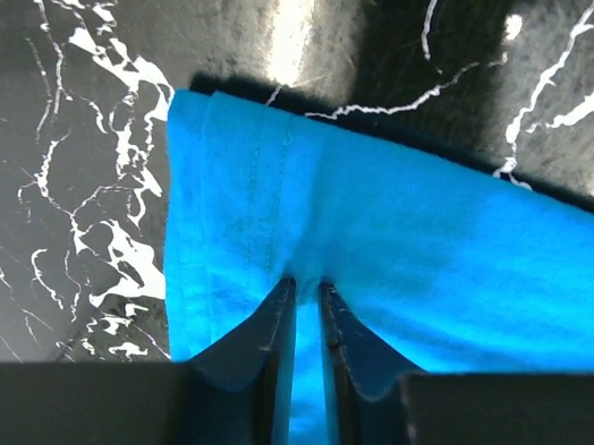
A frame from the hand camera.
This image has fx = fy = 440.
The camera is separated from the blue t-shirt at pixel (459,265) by 12.5 centimetres.
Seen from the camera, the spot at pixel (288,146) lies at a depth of 11.5 centimetres.
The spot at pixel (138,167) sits 13.7 centimetres from the camera.
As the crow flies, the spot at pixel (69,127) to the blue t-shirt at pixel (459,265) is 12.2 centimetres.
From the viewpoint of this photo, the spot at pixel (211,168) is 12.4 centimetres away.
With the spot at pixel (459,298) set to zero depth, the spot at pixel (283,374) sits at -2.5 centimetres.
